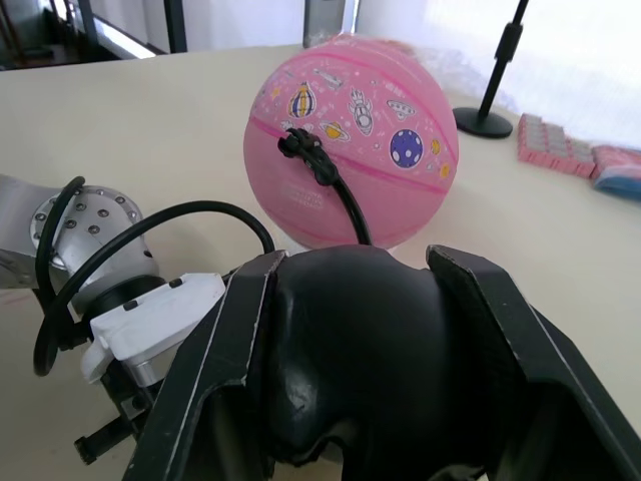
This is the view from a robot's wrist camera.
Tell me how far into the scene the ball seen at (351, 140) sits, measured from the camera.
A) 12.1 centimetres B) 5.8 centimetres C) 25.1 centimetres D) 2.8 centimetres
C
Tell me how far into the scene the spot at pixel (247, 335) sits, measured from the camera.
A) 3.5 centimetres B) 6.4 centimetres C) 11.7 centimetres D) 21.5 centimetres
B
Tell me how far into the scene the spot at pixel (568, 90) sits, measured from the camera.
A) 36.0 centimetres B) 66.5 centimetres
B
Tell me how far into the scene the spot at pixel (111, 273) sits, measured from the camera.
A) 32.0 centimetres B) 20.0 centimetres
B
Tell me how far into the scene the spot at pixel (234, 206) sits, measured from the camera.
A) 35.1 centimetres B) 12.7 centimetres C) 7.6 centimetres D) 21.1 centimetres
D
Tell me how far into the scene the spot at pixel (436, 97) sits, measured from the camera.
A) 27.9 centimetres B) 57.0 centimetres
A
